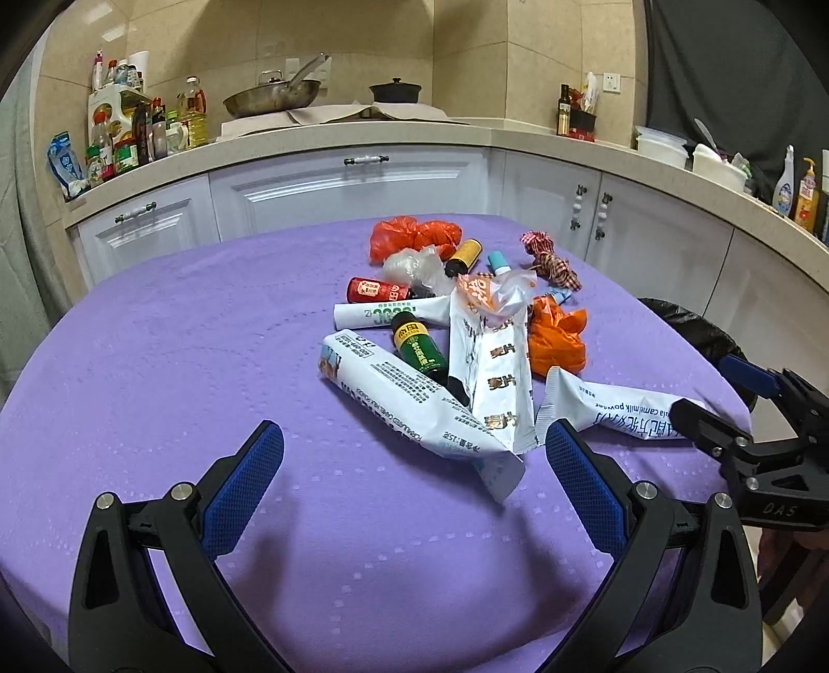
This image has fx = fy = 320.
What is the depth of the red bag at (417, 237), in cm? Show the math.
Actual span ≈ 10.1 cm
Edges: (368, 242), (461, 234)
Span in the image = √((461 − 368)² + (242 − 234)²) = 93 px
Depth = focal length × actual span / span in the image = 320 × 10.1 / 93 = 34.8 cm
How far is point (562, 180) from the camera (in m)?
0.692
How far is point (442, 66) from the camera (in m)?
1.036
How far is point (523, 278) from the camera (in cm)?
23.1
